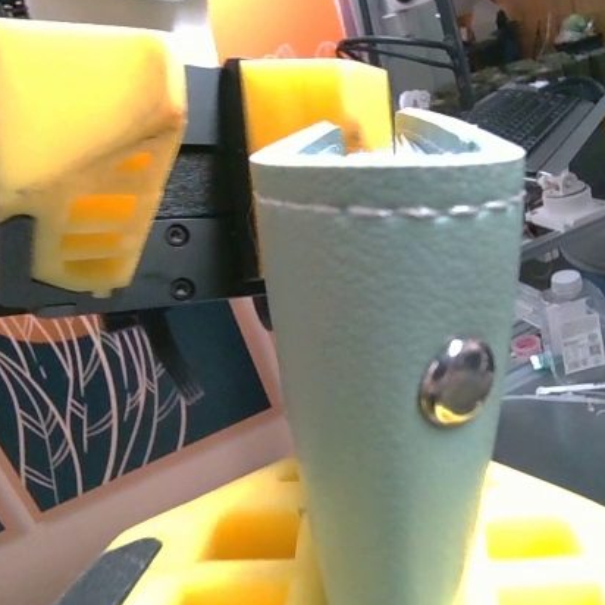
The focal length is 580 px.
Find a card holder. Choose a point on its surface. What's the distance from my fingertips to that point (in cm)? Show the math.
Where the fingertips would meet: at (387, 479), depth ≈ 9.4 cm
Card holder: at (382, 353), depth ≈ 4.3 cm
Ahead = object depth - fingertip depth = 4.3 - 9.4 = -5.1 cm
Right of the fingertips ≈ -0.1 cm
Down from the fingertips ≈ -2.8 cm
Straight-line distance = √(ahead² + right² + down²) = √((-5.1)² + (-0.1)² + (-2.8)²) = 5.8 cm
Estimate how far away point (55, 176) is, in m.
0.094
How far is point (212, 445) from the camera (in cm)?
78.2
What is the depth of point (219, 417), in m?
0.778
